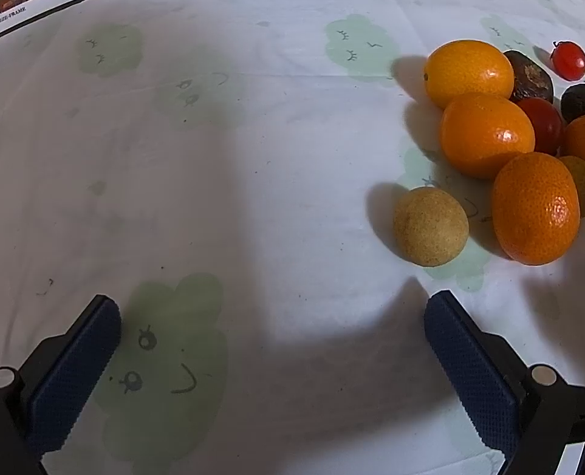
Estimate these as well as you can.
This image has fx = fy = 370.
[request] is the spot at pixel (281,404) closer than 50 millimeters to the camera
[1] Yes
[2] No
[reply] [2]
[request] From this vantage point, how far off is the spot at pixel (483,314)?
[1] 38 millimeters
[2] 55 millimeters
[3] 80 millimeters
[4] 116 millimeters
[reply] [4]
[request] What is the distance between the spot at pixel (231,271) and the spot at pixel (135,25), measured point to point?
[1] 19 millimeters
[2] 88 millimeters
[3] 41 millimeters
[4] 187 millimeters
[reply] [4]
[request] Find out if the spot at pixel (135,25) is farther than 400 millimeters from the camera
[1] Yes
[2] No
[reply] [2]
[request] Can you tell how far the spot at pixel (252,97) is from the camera?
[1] 93 millimeters
[2] 53 millimeters
[3] 164 millimeters
[4] 286 millimeters
[reply] [3]
[request] Next, the distance between the spot at pixel (252,97) and the spot at pixel (483,314).
[1] 254 millimeters
[2] 134 millimeters
[reply] [2]
[request] In this photo, does the spot at pixel (439,82) lie less than 240 millimeters from the point the shot was taken from?
[1] No
[2] Yes
[reply] [2]
